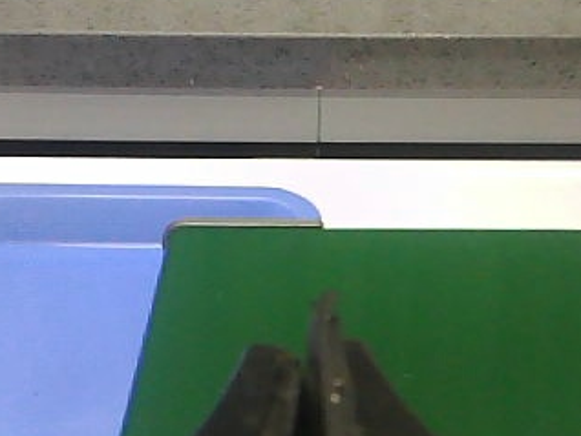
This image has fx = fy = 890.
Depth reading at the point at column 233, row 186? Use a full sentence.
The range from the camera to the point at column 233, row 186 is 21.4 inches.
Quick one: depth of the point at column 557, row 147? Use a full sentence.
From the lens, the point at column 557, row 147 is about 24.2 inches away.
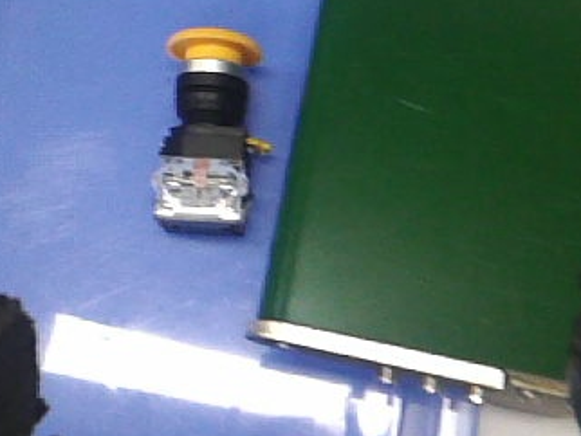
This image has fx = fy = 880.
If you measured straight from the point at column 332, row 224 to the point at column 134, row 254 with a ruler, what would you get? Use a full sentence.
As the crow flies, the point at column 332, row 224 to the point at column 134, row 254 is 4.0 inches.
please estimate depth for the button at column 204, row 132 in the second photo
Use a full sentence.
In camera coordinates, the button at column 204, row 132 in the second photo has a depth of 13.3 inches.
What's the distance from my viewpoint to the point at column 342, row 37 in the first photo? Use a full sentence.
Along the camera's viewing axis, the point at column 342, row 37 in the first photo is 22.3 inches out.
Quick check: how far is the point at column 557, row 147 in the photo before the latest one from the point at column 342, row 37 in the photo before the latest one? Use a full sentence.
The Euclidean distance from the point at column 557, row 147 in the photo before the latest one to the point at column 342, row 37 in the photo before the latest one measures 6.7 inches.
